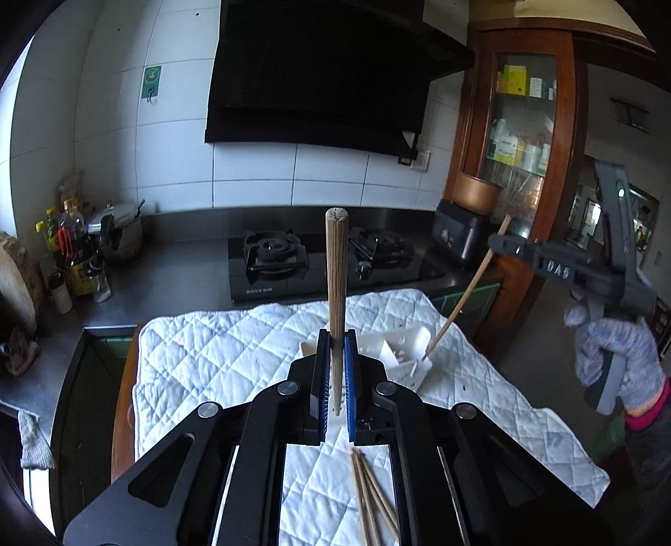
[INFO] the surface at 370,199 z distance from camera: 1177 millimeters
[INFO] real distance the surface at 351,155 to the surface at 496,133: 772 millimeters
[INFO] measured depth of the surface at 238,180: 907 millimeters
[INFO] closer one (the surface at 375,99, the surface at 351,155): the surface at 375,99
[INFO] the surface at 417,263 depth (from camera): 973 millimeters
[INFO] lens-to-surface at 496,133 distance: 994 millimeters
